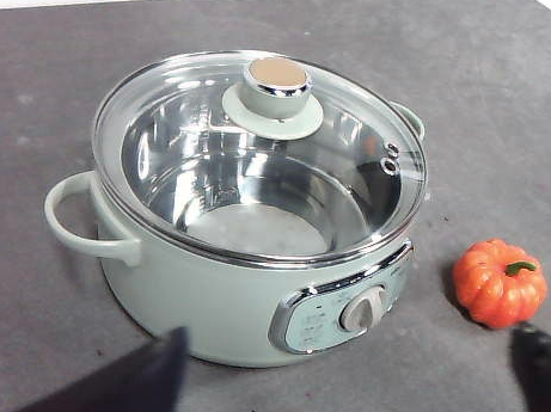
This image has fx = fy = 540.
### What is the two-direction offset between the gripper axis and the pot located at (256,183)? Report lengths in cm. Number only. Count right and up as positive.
-9.2, -6.6

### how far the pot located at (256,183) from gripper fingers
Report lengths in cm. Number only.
40.6

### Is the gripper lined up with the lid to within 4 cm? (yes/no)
no

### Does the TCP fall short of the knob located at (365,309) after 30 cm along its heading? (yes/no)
no

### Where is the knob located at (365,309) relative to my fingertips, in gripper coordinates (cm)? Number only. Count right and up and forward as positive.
0.9, -11.2, 22.2

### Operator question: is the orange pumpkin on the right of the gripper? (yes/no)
yes

